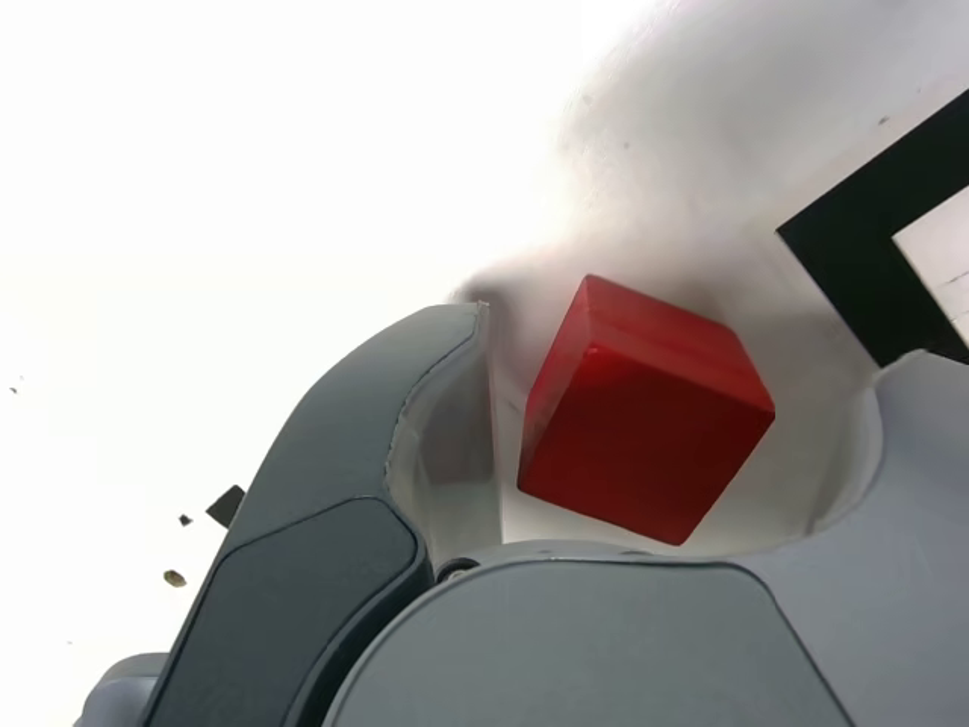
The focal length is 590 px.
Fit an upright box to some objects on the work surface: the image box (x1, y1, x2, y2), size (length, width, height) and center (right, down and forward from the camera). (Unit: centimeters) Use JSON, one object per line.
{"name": "red cube", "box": [519, 276, 774, 545], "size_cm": [4.1, 4.0, 4.0], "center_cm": [3.3, 0.8, 13.8]}

